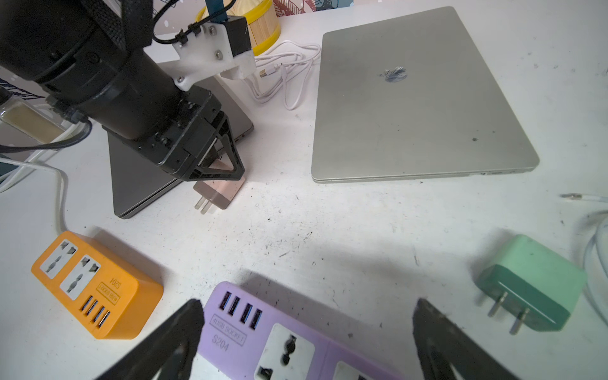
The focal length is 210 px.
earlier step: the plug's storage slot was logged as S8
Q1. my fingertips and the pink charger at (219, 193): how far apart?
A1. Approximately 7.4 in

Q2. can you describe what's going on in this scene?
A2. a black robot gripper is holding a small pinkish plug over a white surface. there's a closed silver laptop, a darker flat device behind the gripper, an orange and a purple power strip, and a green charger on the right. some white cables are lying around too.

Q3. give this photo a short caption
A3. robot gripper among chargers and laptops

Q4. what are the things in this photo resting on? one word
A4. table

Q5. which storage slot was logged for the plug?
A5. the plug's storage slot was logged as S8.

